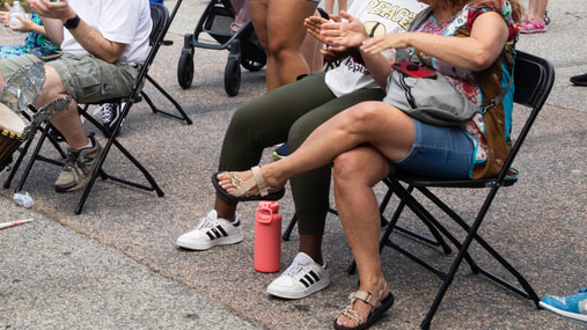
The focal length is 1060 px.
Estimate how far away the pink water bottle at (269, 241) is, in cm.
410.2
